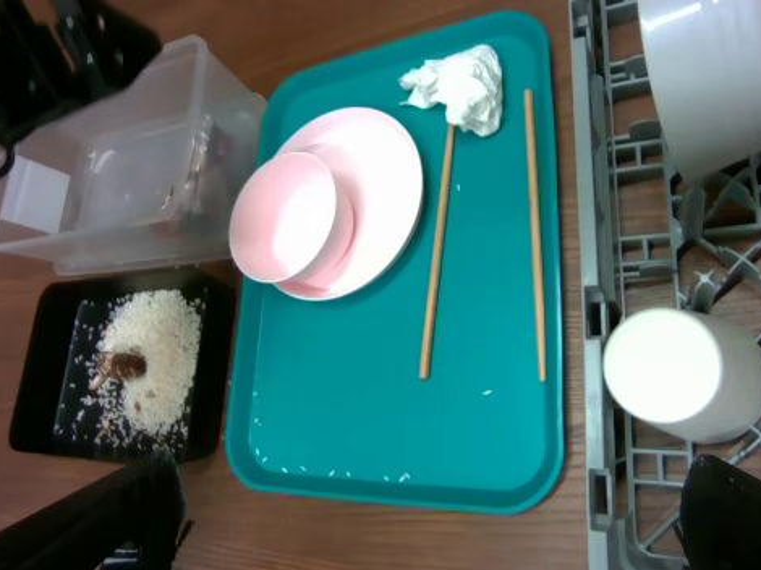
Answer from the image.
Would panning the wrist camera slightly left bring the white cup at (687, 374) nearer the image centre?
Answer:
no
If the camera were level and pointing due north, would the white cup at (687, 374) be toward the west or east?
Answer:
east
